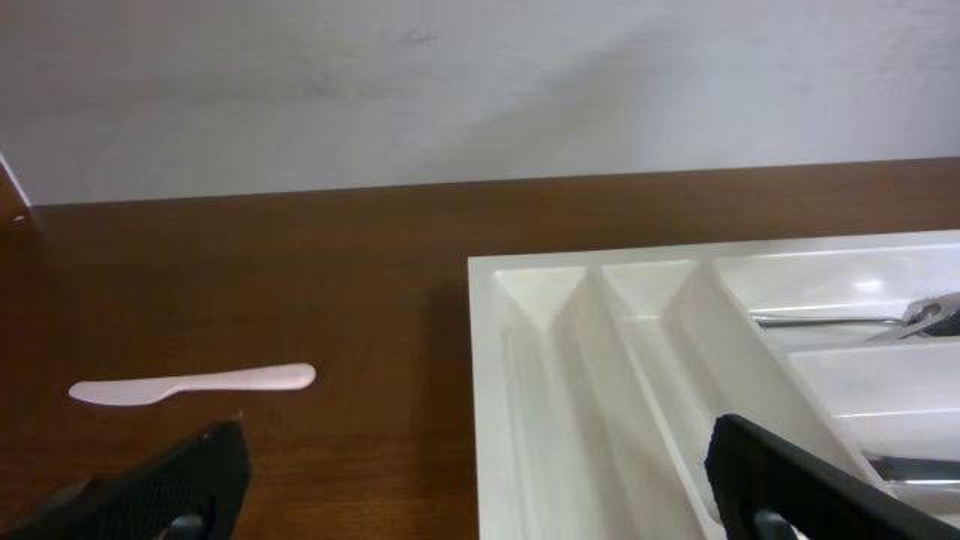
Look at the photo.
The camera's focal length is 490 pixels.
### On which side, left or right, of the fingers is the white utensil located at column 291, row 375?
Left, I think.

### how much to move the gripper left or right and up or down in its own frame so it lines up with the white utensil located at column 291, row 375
Move 13.3 cm to the left and 14.4 cm down.

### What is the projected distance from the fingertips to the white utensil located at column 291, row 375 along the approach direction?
20.3 cm.

